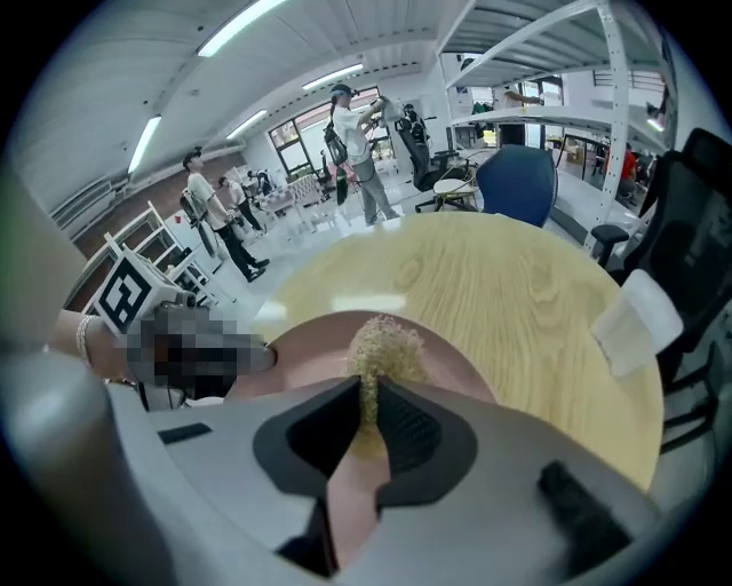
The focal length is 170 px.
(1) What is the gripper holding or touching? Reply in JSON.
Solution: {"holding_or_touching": "a pale yellowish, rough-textured item"}
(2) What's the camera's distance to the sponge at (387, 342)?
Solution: It's 11.7 cm away.
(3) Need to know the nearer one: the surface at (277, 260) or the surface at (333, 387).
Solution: I'd say the surface at (333, 387).
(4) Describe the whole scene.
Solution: A round, light wood table holds a pink plate and a white object near its right edge, with a gripper reaching in from the front. Office chairs and white metal shelving stand beyond the table. Several people are standing in the bright, white-floored room behind, under strip lights.
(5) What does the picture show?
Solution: A gripper with dark jaws is at a pale yellowish item over a pink plate on a round wooden table, in a bright room with people in the background.
